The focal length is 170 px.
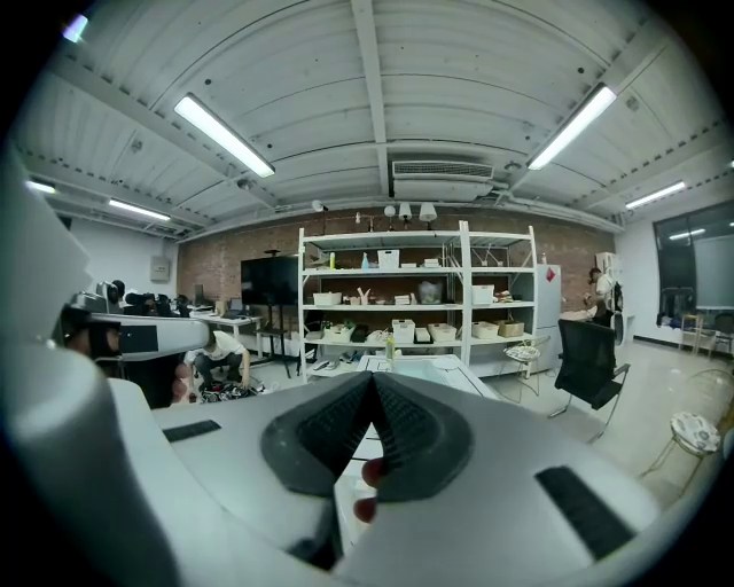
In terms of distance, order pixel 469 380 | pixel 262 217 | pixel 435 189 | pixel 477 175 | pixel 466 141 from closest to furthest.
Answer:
pixel 469 380, pixel 466 141, pixel 477 175, pixel 435 189, pixel 262 217

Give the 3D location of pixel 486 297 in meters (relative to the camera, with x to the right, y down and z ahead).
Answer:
(1.282, 0.090, 1.723)

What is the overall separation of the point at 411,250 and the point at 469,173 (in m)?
1.299

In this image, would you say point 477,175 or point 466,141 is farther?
point 477,175

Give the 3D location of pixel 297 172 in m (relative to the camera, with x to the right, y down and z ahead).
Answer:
(-1.083, -1.715, 2.148)

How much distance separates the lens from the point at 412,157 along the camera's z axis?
1870mm

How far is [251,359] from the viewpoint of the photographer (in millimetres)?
2638

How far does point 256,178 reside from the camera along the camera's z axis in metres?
2.118

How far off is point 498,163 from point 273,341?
14.598 feet

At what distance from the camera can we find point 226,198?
245.1 centimetres

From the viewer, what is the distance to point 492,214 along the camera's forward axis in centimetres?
233.5

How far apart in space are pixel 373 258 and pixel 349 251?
1.324 feet

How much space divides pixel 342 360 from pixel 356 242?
4.972 feet

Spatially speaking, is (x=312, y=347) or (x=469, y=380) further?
(x=312, y=347)

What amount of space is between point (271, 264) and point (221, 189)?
5.477 feet

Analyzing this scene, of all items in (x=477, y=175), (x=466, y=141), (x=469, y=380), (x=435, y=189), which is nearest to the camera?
(x=469, y=380)

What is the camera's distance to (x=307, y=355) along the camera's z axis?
101.22 inches

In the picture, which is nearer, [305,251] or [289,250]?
[305,251]

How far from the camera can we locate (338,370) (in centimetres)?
205.8

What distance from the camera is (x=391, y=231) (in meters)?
2.014

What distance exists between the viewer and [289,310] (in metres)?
2.829

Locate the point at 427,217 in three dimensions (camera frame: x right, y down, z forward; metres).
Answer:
(0.668, -0.868, 1.943)

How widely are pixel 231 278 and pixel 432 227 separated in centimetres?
403.3
